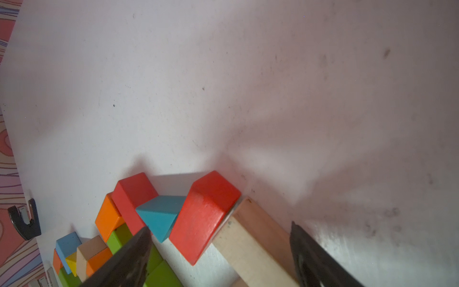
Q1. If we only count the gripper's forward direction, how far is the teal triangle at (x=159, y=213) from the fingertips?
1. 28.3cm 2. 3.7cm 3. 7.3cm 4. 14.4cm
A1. 2. 3.7cm

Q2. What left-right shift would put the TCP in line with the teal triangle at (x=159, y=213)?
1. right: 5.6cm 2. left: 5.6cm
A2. 2. left: 5.6cm

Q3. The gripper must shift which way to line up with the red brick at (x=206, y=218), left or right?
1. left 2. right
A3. 1. left

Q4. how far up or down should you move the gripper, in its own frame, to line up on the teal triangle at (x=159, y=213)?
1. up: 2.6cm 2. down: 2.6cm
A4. 2. down: 2.6cm

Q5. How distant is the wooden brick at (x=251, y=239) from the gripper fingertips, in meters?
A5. 0.019m.

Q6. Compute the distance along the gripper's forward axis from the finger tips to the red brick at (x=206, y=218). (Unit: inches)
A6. 0.7in.

